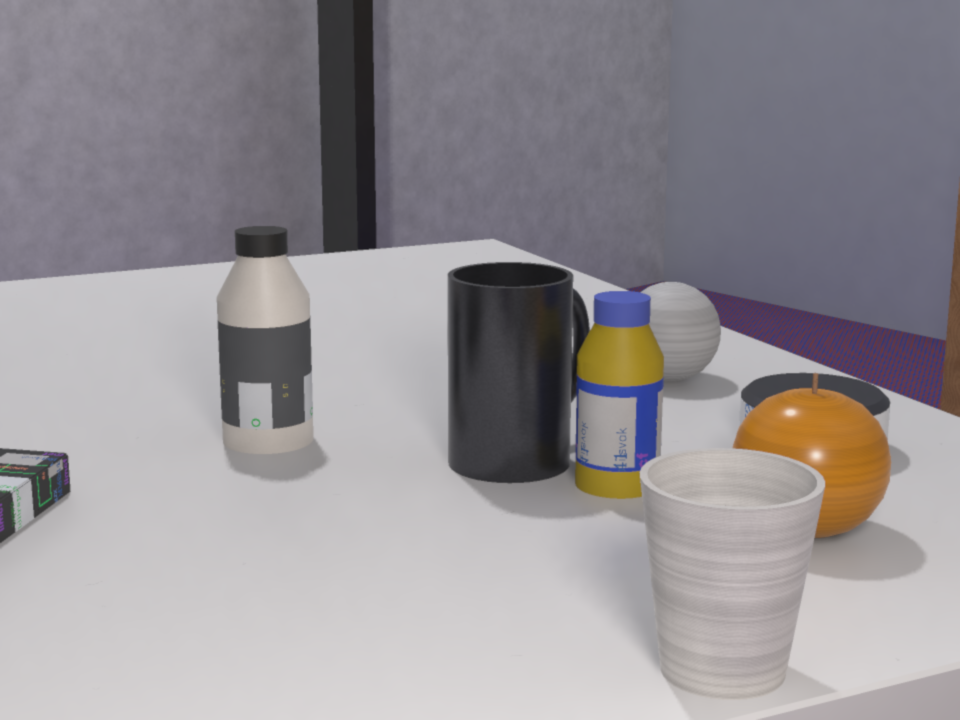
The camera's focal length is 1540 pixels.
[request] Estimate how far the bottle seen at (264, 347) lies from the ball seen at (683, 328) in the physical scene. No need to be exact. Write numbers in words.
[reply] Two hundred eighty-five millimetres.
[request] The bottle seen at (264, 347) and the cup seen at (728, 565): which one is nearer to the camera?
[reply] The cup.
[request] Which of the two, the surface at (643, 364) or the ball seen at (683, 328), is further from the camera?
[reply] The ball seen at (683, 328).
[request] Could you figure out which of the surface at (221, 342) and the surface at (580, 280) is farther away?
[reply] The surface at (580, 280).
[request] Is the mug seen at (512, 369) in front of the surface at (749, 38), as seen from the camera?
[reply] Yes.
